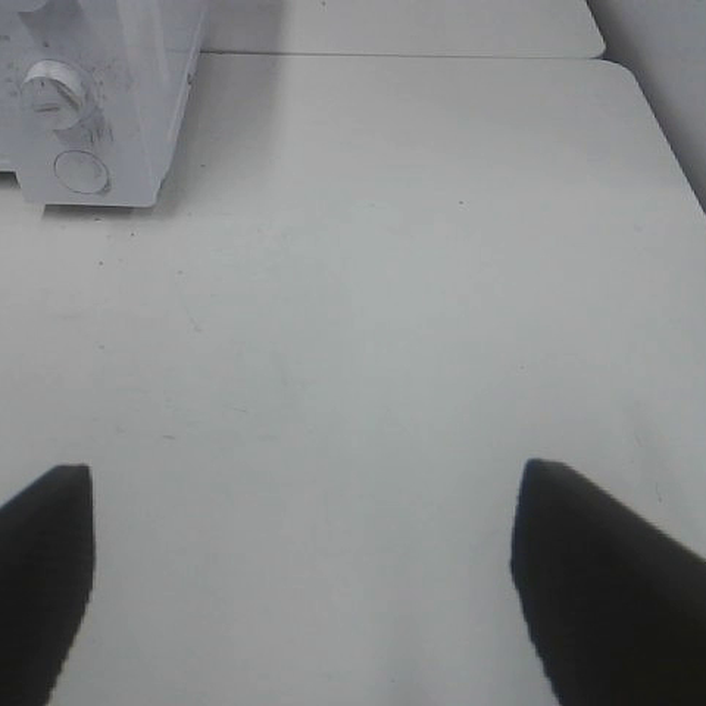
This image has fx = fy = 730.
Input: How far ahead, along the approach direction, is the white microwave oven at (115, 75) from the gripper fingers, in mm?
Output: 371 millimetres
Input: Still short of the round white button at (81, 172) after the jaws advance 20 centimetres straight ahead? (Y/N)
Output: Y
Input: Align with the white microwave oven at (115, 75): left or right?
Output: left
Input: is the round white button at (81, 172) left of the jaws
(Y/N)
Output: Y
